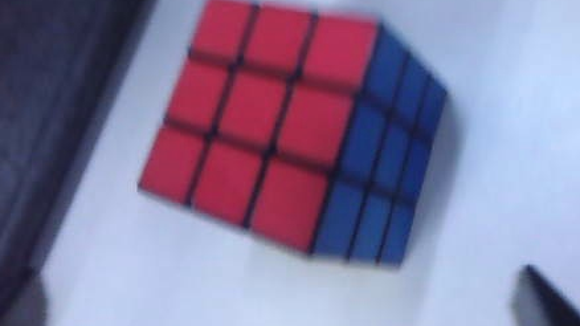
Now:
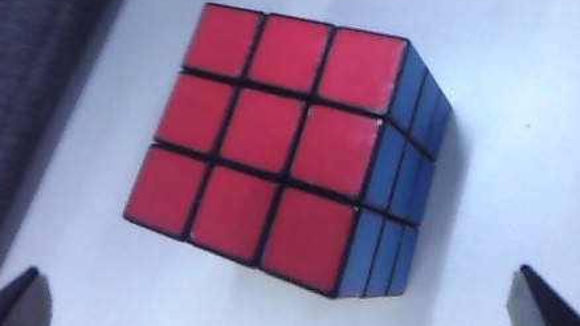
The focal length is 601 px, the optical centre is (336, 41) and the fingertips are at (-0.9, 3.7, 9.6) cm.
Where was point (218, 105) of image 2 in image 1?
[217, 87]
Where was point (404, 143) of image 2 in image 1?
[386, 121]
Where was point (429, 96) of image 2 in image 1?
[415, 78]
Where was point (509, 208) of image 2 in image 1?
[501, 189]
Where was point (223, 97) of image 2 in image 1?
[221, 80]
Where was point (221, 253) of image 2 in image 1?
[218, 217]
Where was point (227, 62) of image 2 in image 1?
[225, 49]
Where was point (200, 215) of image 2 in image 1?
[200, 184]
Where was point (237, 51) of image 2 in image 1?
[234, 38]
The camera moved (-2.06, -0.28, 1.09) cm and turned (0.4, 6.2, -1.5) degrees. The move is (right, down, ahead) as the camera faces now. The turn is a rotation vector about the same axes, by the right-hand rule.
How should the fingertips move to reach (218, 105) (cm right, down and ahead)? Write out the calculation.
In image 1: (217, 87)
Lens distortion: small
With the camera's turn undone = (217, 87) rotated by (-0.4, -6.2, 1.5) degrees = (146, 88)
Shift in x = 146 - 218 = -72 px
Pixels from centre = 146 - 336 = -190 px
Depth = (focal length * move right - pixels from centre * move ahead) / shift = (601 * (-2.06) - (-190) * 1.09) / (-72) = (-1238.06 - (-207.1)) / (-72) = -1030.96 / (-72) = 14.3 cm
Right of the camera = (x - centre x) * depth / focal length = (218 - 336) * 14.3 / 601 = -2.8 cm
Down from the camera = (y - centre y) * depth / focal length = (105 - 41) * 14.3 / 601 = 1.5 cm
From the fingertips = (right, down, depth) - fingertips = (-2.8, 1.5, 14.3) - (-0.9, 3.7, 9.6) = (-1.9, -2.2, 4.7) cm
Is that point where the fingertips would close? no
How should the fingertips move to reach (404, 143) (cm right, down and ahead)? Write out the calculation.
In image 1: (386, 121)
Lens distortion: small
With the camera's turn undone = (386, 121) rotated by (-0.4, -6.2, 1.5) degrees = (319, 125)
Shift in x = 319 - 404 = -85 px
Pixels from centre = 319 - 336 = -17 px
Depth = (focal length * move right - pixels from centre * move ahead) / shift = (601 * (-2.06) - (-17) * 1.09) / (-85) = (-1238.06 - (-18.53)) / (-85) = -1219.53 / (-85) = 14.3 cm
Right of the camera = (x - centre x) * depth / focal length = (404 - 336) * 14.3 / 601 = 1.6 cm
Down from the camera = (y - centre y) * depth / focal length = (143 - 41) * 14.3 / 601 = 2.4 cm
From the fingertips = (right, down, depth) - fingertips = (1.6, 2.4, 14.3) - (-0.9, 3.7, 9.6) = (2.5, -1.3, 4.7) cm
Is that point where the fingertips would close? no
